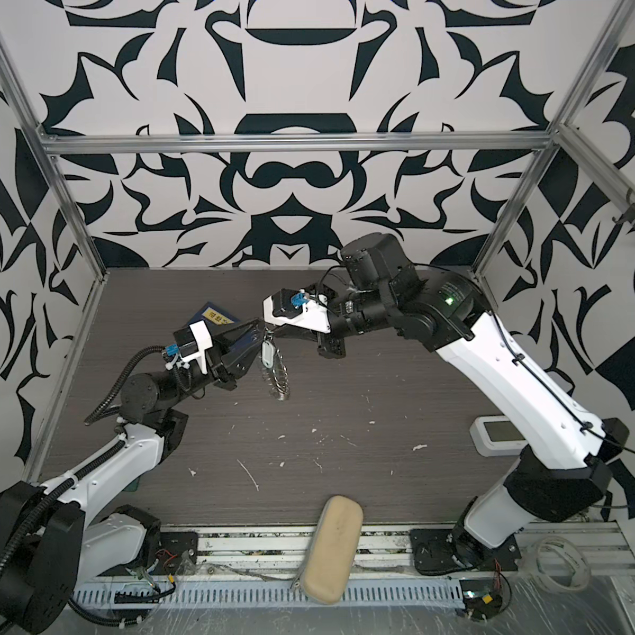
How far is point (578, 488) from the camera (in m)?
0.407
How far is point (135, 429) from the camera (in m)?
0.596
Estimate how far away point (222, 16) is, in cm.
76.1
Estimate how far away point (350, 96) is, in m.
0.886
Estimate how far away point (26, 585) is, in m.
0.406
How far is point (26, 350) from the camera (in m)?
0.936
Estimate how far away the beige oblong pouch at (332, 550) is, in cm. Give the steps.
Opposite edges: (308, 544), (355, 555)
Real size ≈ 8.7 cm
Size in pixels = √((355 - 308)² + (555 - 544)²) = 48 px
Focal length ≈ 400 px
Distance from the camera = focal length × real size / size in pixels = 400 × 8.7 / 48 = 72.5 cm
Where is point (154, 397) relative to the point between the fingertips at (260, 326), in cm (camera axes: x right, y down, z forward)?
-14.4, 9.4, -8.0
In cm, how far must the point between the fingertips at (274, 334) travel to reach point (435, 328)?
25.3
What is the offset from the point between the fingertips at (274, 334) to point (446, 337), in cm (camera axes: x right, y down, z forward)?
18.8, -0.8, -18.0
